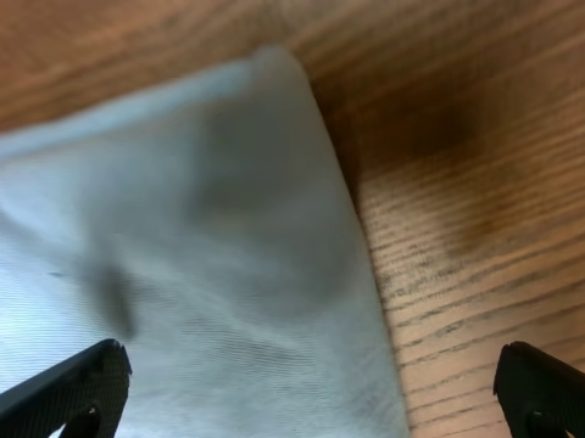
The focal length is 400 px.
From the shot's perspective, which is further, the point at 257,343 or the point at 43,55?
the point at 257,343

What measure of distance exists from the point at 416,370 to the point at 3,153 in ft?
0.49

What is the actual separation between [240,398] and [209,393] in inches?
0.46

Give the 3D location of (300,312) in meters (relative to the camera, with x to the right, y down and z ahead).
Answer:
(0.003, 0.030, 0.127)

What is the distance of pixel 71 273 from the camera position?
130 millimetres

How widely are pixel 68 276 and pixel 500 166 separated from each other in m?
0.14

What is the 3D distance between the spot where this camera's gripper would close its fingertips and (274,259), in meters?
0.03

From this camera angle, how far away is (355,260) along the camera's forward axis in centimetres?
12.0

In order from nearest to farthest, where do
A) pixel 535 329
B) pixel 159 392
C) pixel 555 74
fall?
1. pixel 555 74
2. pixel 535 329
3. pixel 159 392

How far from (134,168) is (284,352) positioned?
76 mm

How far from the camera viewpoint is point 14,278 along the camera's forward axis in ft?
0.44

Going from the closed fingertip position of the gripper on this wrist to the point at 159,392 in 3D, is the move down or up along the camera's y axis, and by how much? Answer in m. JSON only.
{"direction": "down", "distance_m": 0.029}

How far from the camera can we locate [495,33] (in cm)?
9.2

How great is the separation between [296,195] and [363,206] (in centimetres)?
2.0

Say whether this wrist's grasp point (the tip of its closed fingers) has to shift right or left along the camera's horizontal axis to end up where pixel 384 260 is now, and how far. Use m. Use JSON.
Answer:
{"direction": "right", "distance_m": 0.024}

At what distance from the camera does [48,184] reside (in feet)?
0.39

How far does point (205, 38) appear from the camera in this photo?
10.1 centimetres

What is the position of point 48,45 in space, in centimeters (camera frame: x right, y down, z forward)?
(-6.5, -4.6, 10.7)

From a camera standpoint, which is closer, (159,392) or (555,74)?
(555,74)

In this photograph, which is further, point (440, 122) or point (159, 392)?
point (159, 392)

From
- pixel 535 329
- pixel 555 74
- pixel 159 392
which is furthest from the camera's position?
pixel 159 392

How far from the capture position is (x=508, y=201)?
0.11 metres

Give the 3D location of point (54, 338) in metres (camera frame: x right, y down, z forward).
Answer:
(-0.085, 0.043, 0.145)

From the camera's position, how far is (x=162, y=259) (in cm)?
12.4

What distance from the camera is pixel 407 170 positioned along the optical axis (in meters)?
0.11

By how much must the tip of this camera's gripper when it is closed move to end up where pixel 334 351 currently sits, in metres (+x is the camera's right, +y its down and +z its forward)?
(0.010, 0.010, 0.039)

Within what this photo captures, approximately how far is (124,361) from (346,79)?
8.9cm
